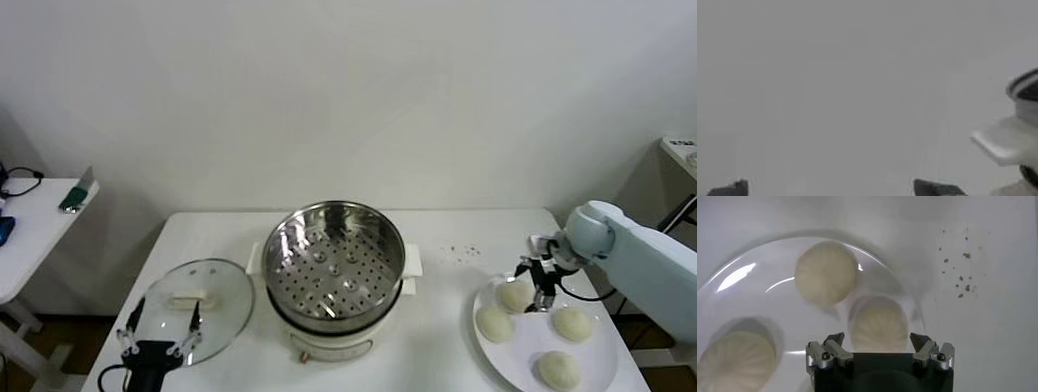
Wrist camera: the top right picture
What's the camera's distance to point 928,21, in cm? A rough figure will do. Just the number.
65
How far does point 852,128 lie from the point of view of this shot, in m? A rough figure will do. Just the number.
0.67
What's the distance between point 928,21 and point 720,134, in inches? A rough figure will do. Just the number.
15
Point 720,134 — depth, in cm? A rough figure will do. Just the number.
66
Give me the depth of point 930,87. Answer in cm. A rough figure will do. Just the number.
66
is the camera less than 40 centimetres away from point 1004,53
no
